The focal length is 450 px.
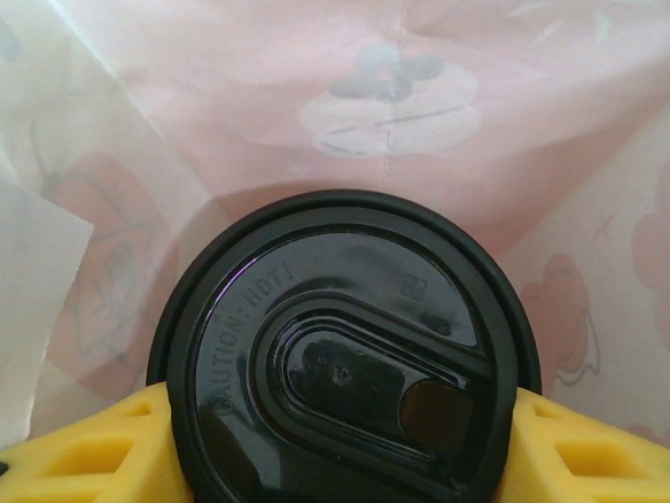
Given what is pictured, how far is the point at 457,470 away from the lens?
8.2cm

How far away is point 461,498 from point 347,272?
1.82 inches

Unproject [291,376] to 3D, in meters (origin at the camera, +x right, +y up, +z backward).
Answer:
(-0.008, -0.024, -0.088)

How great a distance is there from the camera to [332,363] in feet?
0.290

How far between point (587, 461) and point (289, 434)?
0.050 m

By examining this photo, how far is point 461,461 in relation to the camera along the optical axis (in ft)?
0.270

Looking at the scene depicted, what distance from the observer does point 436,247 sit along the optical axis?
9.2 centimetres

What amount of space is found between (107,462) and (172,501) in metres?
0.014

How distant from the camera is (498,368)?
0.086 metres

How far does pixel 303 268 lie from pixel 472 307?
1.38 inches

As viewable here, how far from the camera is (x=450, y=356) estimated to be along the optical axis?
0.288 feet

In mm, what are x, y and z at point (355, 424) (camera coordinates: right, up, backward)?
(4, -33, -86)

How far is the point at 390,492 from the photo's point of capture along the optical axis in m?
0.083

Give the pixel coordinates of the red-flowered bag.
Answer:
[407, 89]

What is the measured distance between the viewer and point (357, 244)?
9.4cm
